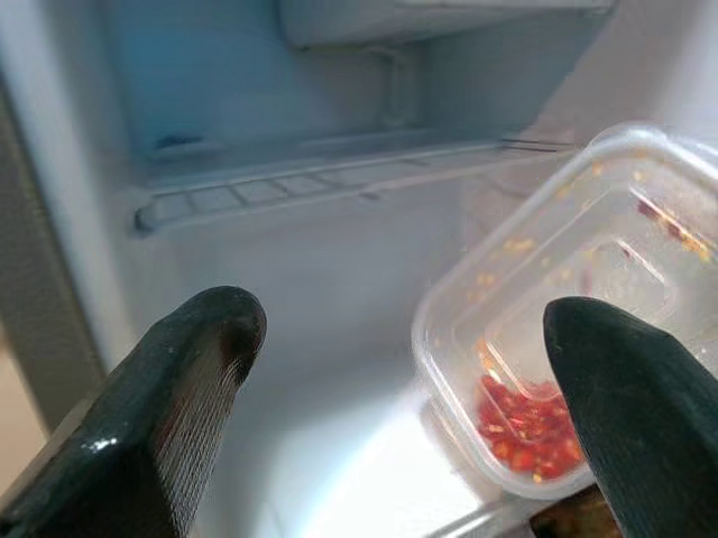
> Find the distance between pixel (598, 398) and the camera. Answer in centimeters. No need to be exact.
8cm
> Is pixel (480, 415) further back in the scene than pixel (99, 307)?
Yep
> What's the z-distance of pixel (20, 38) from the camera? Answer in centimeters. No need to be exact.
11cm
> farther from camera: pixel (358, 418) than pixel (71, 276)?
Yep
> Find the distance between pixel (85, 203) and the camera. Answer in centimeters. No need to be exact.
13cm
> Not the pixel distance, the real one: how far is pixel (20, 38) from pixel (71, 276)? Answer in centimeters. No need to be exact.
6cm
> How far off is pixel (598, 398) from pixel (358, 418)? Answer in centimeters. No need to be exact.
31cm
